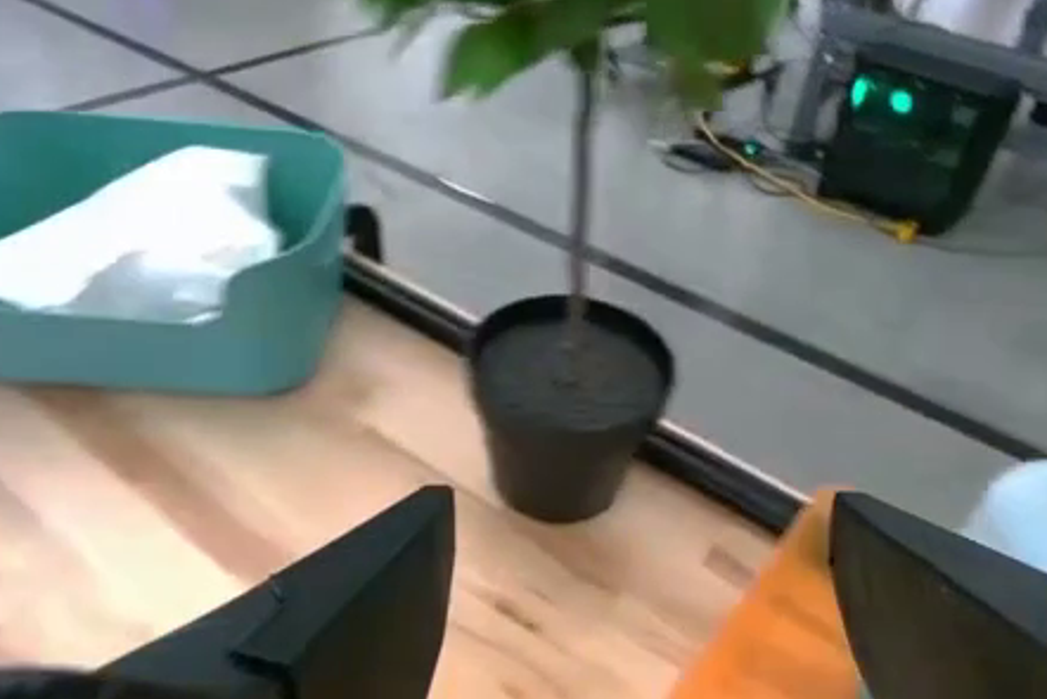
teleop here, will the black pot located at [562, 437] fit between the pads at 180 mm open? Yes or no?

Yes

